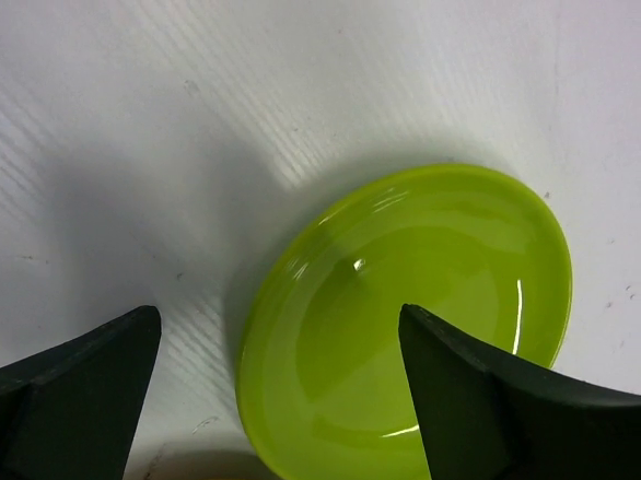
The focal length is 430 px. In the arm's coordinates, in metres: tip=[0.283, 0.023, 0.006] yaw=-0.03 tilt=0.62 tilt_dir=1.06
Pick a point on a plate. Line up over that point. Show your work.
Plate: at (452, 240)
Where the gripper would land: (277, 315)
Offset right in the picture ≈ 0.072 m
Offset up in the picture ≈ 0.019 m
Picture right, in the arm's axes = (cos(yaw), sin(yaw)) = (cos(-0.03), sin(-0.03)) = (1.000, -0.030)
Picture up, in the arm's axes = (-sin(yaw), cos(yaw)) = (0.030, 1.000)
Move = offset right × picture right + offset up × picture up = 0.072 × (1.000, -0.030) + 0.019 × (0.030, 1.000) = (0.073, 0.017) m
Goal = tip + move = (0.283, 0.023) + (0.073, 0.017) = (0.356, 0.040) m
Distance to move = √(0.073² + 0.017²) = 0.075 m
Lined up before moving (within 0.02 m)? 0.075 ≥ 0.02, so no
